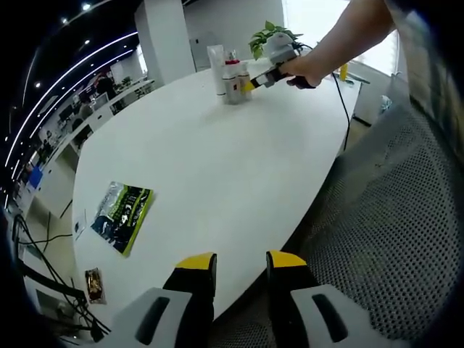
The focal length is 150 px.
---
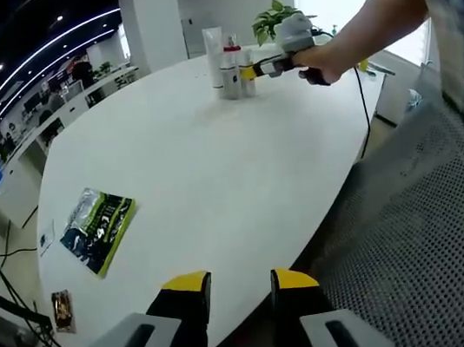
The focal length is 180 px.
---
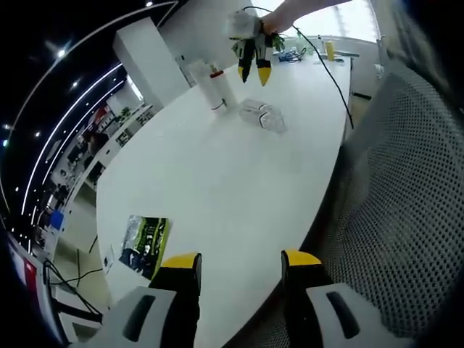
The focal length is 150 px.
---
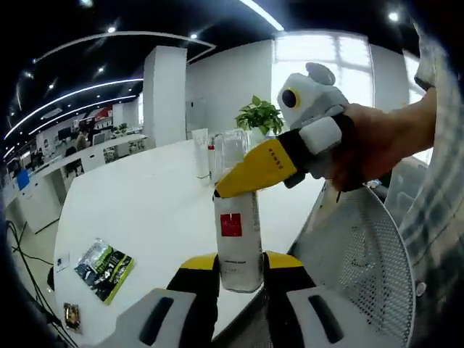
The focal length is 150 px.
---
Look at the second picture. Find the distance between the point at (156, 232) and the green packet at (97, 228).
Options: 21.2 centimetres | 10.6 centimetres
10.6 centimetres
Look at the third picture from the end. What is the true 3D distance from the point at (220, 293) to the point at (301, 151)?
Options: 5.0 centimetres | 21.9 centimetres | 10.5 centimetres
21.9 centimetres
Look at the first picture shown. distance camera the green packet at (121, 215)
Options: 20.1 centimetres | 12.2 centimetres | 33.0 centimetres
20.1 centimetres
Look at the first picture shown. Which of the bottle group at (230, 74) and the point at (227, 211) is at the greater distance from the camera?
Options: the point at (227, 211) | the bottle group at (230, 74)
the bottle group at (230, 74)
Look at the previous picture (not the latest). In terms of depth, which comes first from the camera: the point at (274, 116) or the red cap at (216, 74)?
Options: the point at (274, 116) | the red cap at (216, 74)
the point at (274, 116)
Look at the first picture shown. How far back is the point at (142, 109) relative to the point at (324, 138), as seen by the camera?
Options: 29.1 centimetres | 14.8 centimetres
29.1 centimetres
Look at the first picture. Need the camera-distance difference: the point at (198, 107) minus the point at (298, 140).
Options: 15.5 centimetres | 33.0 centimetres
15.5 centimetres
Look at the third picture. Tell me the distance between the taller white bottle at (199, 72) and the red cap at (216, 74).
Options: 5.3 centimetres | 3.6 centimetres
5.3 centimetres
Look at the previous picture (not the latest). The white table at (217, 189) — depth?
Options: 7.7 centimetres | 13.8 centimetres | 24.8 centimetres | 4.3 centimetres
24.8 centimetres
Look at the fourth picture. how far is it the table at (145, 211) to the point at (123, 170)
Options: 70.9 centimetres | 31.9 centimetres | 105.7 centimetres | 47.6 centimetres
47.6 centimetres
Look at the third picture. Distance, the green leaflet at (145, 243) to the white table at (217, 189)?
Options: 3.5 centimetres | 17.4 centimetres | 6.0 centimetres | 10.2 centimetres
17.4 centimetres
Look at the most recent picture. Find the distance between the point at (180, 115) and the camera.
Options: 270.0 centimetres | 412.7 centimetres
270.0 centimetres
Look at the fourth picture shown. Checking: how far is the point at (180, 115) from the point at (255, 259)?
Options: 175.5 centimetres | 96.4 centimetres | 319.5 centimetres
319.5 centimetres
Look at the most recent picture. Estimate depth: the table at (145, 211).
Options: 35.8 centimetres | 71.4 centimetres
35.8 centimetres
